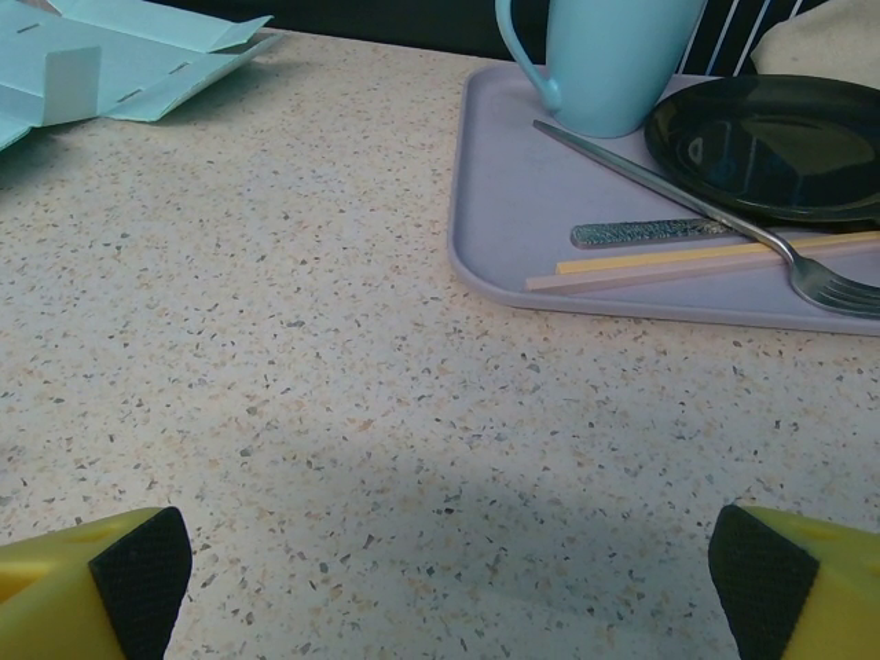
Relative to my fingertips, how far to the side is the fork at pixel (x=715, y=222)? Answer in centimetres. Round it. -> Close to 14 centimeters to the right.
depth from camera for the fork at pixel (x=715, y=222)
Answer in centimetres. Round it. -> About 27 centimeters from the camera.
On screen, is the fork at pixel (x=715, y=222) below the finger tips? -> No.
